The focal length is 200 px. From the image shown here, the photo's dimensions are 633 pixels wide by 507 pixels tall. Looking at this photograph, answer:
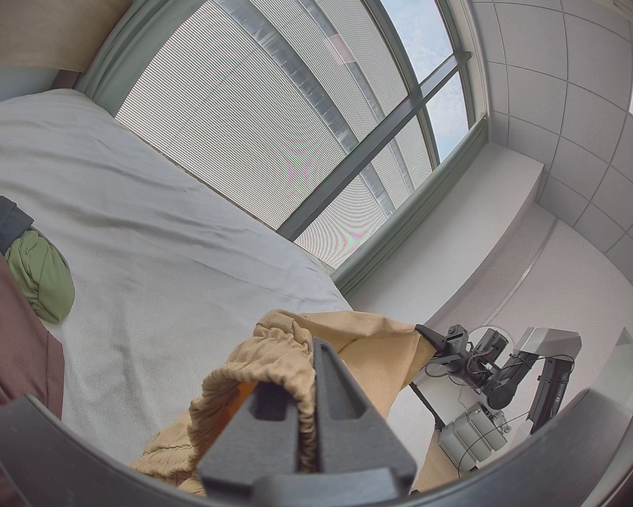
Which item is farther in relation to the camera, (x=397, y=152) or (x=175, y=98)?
(x=397, y=152)

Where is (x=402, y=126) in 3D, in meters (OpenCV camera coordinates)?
(0.706, -0.991, 1.366)

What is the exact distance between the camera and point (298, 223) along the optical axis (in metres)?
1.519

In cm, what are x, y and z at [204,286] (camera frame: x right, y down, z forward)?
(-27.1, 8.5, 45.1)

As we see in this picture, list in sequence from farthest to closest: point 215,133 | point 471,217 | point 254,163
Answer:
point 471,217 → point 254,163 → point 215,133

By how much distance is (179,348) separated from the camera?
0.949ft

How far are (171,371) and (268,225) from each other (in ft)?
4.424

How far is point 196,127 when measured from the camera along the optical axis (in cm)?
86.2

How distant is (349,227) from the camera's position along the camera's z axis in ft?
5.887

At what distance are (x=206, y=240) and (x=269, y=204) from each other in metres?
0.876

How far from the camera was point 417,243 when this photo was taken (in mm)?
2049

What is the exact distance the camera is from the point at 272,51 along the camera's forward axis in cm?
78.2

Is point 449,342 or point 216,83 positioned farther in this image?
point 216,83

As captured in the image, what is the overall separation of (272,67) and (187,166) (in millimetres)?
757

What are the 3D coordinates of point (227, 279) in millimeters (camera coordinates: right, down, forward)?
(-254, 77, 550)

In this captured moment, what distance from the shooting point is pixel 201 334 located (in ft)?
1.146

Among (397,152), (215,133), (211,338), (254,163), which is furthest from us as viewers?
(397,152)

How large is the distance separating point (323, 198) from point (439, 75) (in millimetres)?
1609

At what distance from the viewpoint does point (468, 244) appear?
5.766 feet

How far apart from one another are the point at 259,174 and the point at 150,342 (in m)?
1.194

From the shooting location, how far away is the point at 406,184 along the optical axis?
1.824 metres

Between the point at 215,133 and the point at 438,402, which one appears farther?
the point at 438,402

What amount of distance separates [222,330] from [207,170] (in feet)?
3.352
